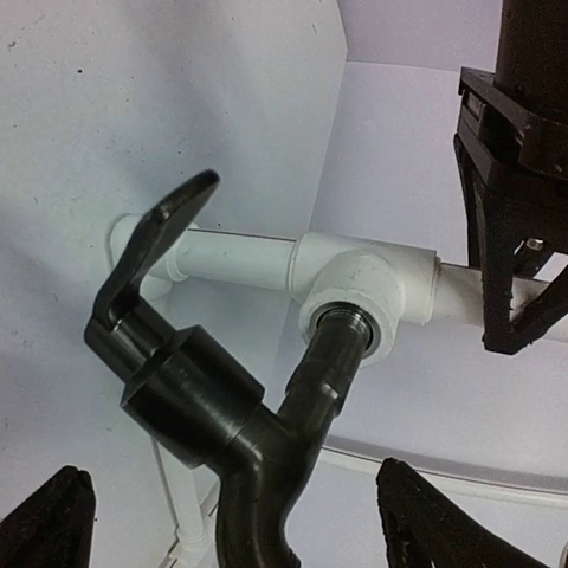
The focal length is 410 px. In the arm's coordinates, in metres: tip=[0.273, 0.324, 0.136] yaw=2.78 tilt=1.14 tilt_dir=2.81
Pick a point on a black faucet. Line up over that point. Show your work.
Black faucet: at (206, 397)
Going straight down, the gripper lands at: (241, 488)
Error right in the picture ~ 0.009 m, after correcting for the viewing angle (in raw pixels, the point is left of the landing spot)
Error up in the picture ~ 0.019 m
Picture right, in the arm's axes = (cos(yaw), sin(yaw)) = (cos(2.78), sin(2.78)) = (-0.935, 0.354)
Picture up, in the arm's axes = (-sin(yaw), cos(yaw)) = (-0.354, -0.935)
Move = error right * picture right + error up * picture up = 0.009 * (-0.935, 0.354) + 0.019 * (-0.354, -0.935) = (-0.015, -0.015) m
Target = tip + move = (0.273, 0.324) + (-0.015, -0.015) = (0.258, 0.309) m
Distance to move = sqrt((-0.015)**2 + (-0.015)**2) = 0.021 m
Lined up before the move (within 0.02 m)? 0.021 >= 0.02, so no
